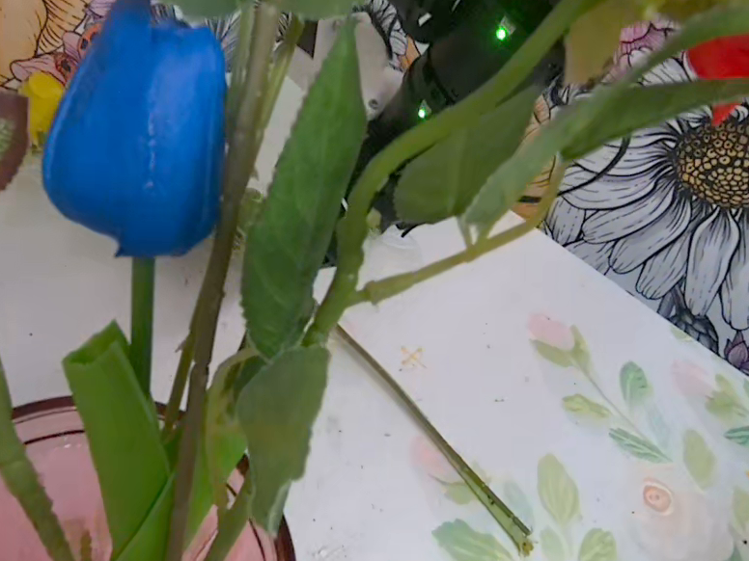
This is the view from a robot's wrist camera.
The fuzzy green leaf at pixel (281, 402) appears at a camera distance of 4.7in.
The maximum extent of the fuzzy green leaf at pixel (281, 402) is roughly 1.2in.
